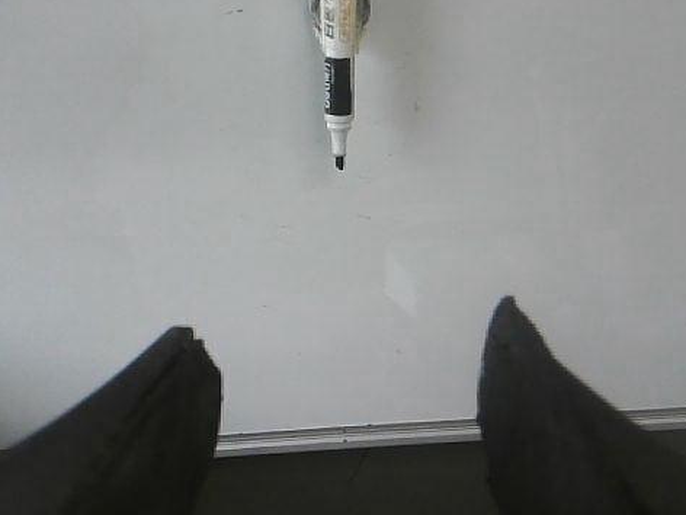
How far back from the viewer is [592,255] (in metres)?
0.423

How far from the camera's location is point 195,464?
0.113 m

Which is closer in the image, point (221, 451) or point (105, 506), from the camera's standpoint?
point (105, 506)

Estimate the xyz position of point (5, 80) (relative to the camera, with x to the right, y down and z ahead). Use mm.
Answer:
(-171, -90, 360)

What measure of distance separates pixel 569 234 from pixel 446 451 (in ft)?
0.562

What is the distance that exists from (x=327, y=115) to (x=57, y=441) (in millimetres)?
279

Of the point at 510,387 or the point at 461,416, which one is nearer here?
the point at 510,387

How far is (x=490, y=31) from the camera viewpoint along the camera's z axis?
0.355m

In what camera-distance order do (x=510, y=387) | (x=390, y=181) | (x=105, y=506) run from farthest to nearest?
(x=390, y=181) → (x=510, y=387) → (x=105, y=506)

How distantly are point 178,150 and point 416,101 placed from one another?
13.1 cm

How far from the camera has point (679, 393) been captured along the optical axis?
1.578 ft

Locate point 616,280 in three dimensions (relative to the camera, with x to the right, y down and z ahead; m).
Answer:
(0.166, 0.013, 0.433)

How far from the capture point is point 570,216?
0.409 metres

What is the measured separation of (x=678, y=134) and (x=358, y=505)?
30.3cm

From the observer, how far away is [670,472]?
0.076m

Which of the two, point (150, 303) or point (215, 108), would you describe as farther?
point (150, 303)

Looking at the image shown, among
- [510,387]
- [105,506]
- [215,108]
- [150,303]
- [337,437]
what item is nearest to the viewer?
[105,506]

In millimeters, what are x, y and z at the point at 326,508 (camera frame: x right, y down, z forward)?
(-11, 165, 484)

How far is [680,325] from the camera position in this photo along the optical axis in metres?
0.452

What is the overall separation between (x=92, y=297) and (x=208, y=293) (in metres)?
0.068

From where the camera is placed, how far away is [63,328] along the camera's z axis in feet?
1.436

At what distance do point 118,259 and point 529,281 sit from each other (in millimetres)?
243

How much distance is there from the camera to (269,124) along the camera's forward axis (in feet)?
1.235
